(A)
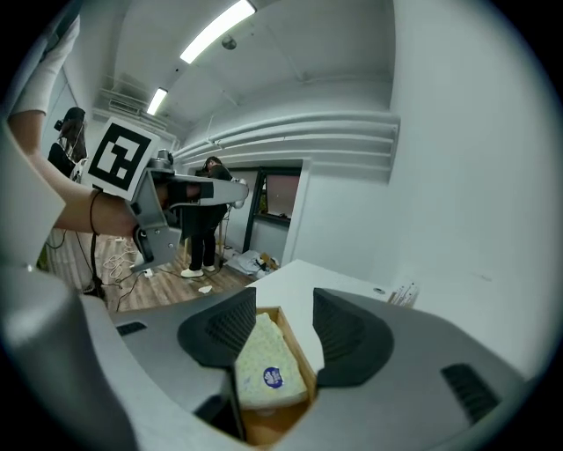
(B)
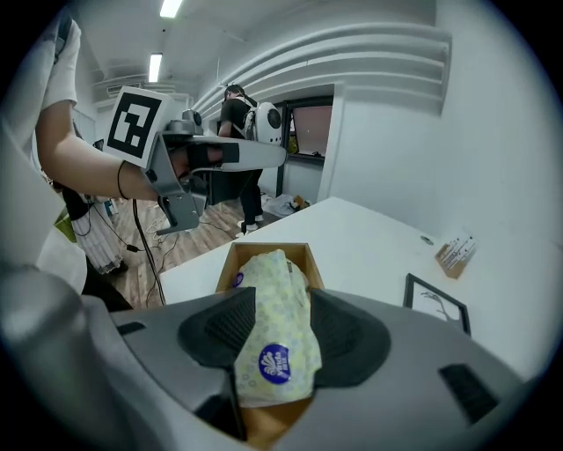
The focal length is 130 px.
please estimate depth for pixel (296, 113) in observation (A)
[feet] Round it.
Maybe 5 ft.
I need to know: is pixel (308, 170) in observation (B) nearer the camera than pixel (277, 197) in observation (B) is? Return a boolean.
true
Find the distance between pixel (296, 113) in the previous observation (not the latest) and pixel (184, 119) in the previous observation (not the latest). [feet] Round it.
Approximately 10 ft.
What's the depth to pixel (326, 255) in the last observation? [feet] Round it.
Estimated at 1 ft.
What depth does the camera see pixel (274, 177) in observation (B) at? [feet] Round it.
It's 7 ft away.
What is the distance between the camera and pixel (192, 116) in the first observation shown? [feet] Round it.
Roughly 8 ft.
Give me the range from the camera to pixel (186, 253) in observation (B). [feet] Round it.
Roughly 4 ft from the viewpoint.
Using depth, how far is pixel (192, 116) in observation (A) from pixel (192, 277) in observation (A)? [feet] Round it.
Around 12 ft.
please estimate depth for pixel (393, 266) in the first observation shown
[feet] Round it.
About 2 ft.
